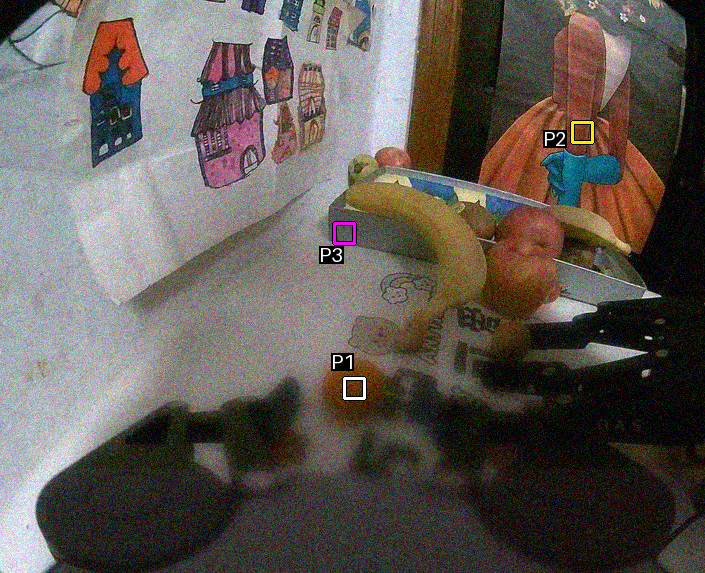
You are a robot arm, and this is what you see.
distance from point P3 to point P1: 201 millimeters
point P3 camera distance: 317 millimeters
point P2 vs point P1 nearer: point P1
